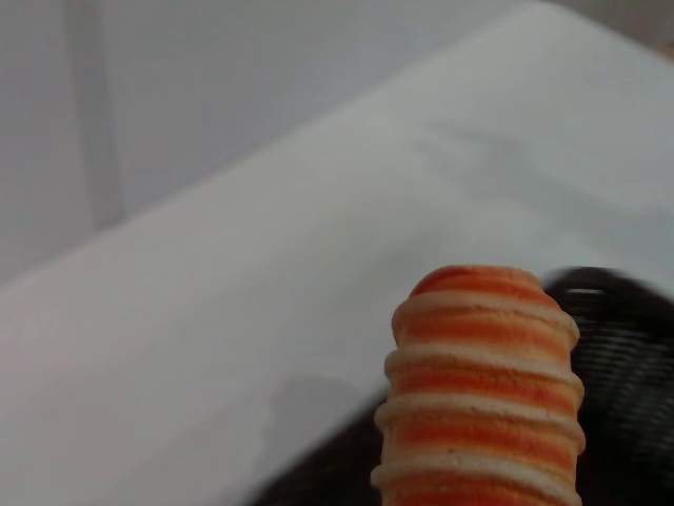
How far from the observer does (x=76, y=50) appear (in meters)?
0.40

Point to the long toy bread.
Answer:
(481, 393)

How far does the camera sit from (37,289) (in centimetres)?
46.0

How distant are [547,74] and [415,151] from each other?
0.19 metres

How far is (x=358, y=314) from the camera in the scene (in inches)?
17.96

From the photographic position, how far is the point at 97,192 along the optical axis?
477mm

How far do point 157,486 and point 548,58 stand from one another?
0.56 metres

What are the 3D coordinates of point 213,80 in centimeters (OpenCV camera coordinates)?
(-8.8, -13.3, 48.9)

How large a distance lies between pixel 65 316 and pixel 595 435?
35.0cm

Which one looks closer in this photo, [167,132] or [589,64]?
[167,132]

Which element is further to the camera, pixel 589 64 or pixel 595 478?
pixel 589 64

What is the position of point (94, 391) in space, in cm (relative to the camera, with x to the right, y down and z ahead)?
(-14.7, 8.5, 40.3)

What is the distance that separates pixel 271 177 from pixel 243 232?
6.6 centimetres

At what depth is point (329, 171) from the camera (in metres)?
0.55

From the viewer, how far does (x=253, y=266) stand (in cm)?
48.1

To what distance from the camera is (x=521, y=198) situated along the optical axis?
53.4 cm

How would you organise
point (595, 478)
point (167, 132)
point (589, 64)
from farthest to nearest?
point (589, 64), point (167, 132), point (595, 478)

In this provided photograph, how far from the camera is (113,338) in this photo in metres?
0.43

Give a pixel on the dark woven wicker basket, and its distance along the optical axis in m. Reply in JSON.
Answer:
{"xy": [623, 393], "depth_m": 0.372}
